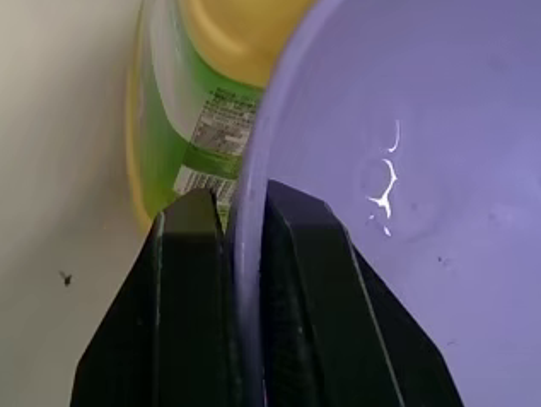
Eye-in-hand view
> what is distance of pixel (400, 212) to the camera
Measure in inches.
6 inches.
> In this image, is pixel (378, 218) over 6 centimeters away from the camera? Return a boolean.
True
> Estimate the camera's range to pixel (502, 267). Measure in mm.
146 millimeters.
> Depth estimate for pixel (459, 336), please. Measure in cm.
14 centimeters.
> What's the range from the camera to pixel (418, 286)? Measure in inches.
6 inches.
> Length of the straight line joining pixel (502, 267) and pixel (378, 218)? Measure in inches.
1 inch.
